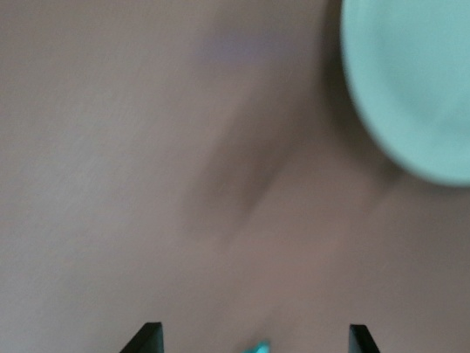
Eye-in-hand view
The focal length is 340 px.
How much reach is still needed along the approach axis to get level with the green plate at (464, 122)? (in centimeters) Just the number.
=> 7.7
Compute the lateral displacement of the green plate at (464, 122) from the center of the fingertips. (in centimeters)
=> 13.6 to the right
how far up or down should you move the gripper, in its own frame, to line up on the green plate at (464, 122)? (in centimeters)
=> 11.2 up
